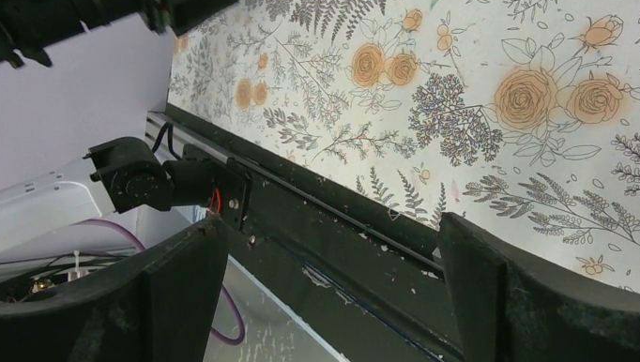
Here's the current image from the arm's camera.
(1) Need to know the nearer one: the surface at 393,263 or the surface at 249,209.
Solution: the surface at 393,263
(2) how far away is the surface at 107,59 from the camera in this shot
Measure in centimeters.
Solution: 72.2 centimetres
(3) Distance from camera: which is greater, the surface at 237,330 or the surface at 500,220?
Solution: the surface at 237,330
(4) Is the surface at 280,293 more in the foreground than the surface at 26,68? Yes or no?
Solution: yes
